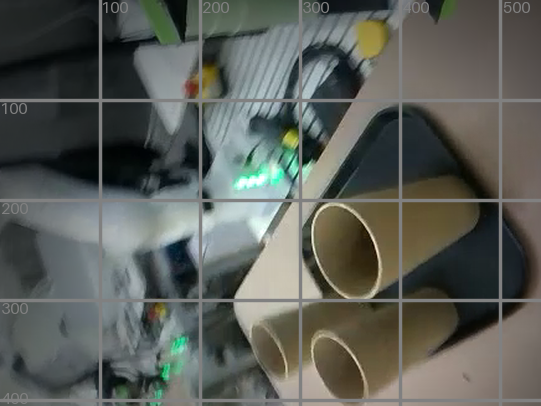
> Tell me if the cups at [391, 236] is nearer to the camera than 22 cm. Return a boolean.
False
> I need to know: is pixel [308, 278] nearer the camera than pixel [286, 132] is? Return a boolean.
True
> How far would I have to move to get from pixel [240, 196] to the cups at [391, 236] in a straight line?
66.8 cm
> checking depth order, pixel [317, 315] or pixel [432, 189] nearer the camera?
Pixel [432, 189]
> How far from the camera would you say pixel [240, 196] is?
98.7 cm
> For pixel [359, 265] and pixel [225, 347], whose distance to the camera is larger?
Pixel [225, 347]
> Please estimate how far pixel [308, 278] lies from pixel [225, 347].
170.5 cm
